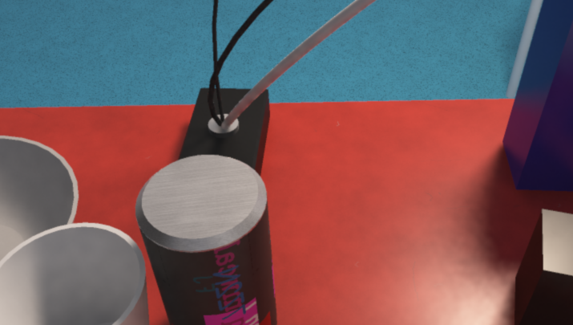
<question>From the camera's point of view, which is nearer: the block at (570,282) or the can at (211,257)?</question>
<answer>can</answer>
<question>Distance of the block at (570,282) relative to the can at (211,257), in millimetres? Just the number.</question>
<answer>194</answer>
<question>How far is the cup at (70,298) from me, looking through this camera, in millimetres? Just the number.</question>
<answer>354</answer>
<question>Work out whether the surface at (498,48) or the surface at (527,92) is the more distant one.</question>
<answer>surface at (498,48)</answer>
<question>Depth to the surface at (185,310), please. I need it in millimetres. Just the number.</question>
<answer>307</answer>
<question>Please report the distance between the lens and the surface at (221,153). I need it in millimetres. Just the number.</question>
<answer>447</answer>
